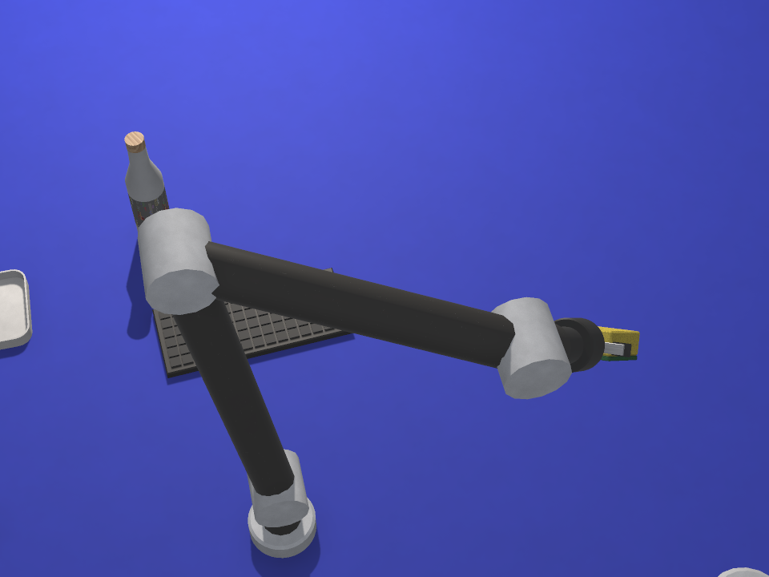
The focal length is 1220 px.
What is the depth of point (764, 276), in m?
2.026
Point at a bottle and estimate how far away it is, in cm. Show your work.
Location: (143, 180)
Endpoints: (125, 183), (161, 174)
Size in pixels = √((161 - 125)² + (183 - 174)²) = 37 px
Real size ≈ 5.8 cm
Depth = focal length · real size / size in pixels = 1220 · 5.8 / 37 = 191.2 cm
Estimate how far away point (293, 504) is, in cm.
161.7
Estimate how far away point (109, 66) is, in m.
2.322
